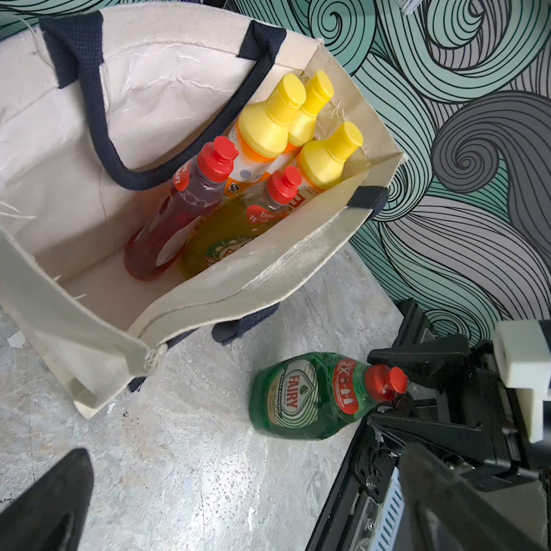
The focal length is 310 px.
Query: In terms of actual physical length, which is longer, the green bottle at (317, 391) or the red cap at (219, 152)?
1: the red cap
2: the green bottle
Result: 2: the green bottle
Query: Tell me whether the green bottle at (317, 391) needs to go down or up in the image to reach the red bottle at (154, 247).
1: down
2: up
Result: 2: up
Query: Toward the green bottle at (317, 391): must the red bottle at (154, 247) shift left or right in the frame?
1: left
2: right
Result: 2: right
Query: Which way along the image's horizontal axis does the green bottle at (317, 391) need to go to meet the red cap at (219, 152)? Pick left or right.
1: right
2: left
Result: 2: left
